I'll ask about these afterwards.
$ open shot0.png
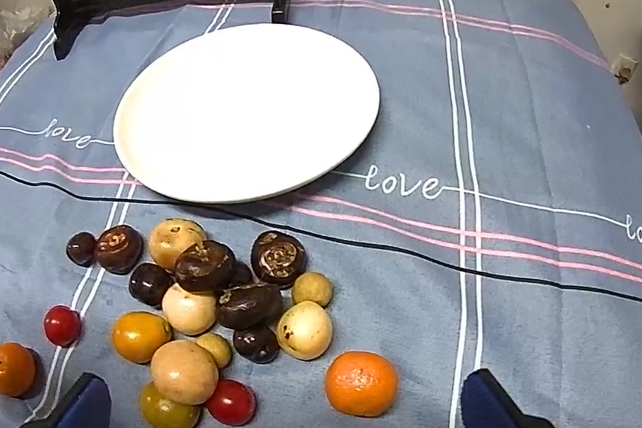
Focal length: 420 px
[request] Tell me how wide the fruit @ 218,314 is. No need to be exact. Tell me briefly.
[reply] Approximately 29 mm.
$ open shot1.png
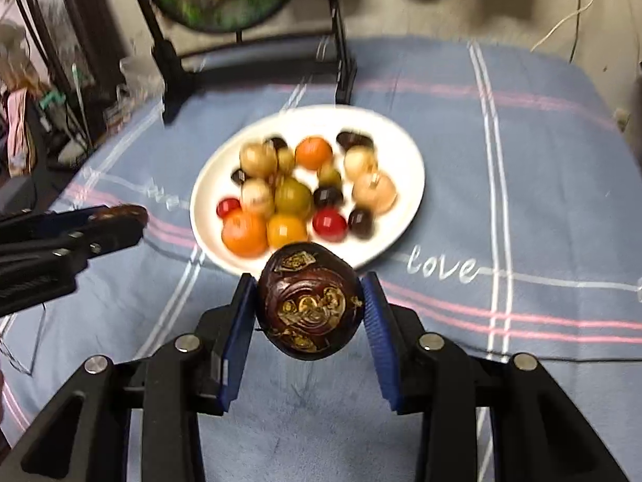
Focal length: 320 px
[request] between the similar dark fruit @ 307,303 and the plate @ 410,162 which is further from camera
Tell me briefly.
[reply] Farther: the plate
